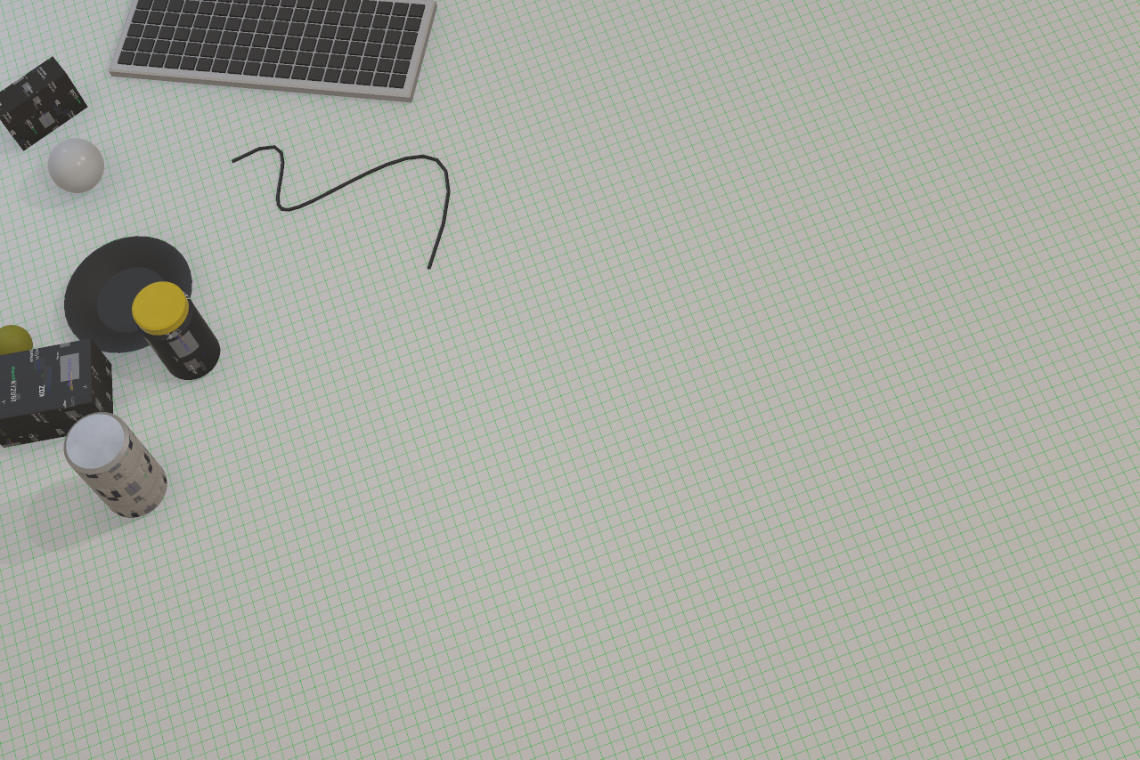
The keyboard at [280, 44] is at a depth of 7.3 feet.
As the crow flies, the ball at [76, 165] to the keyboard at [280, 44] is 0.9 feet.
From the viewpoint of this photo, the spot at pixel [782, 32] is 7.1 feet away.
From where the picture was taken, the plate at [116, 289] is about 7.0 feet away.
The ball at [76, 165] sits 7.0 feet from the camera.
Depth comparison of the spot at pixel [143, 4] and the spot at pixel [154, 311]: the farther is the spot at pixel [143, 4].
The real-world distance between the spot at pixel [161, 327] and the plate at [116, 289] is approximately 0.6 feet.
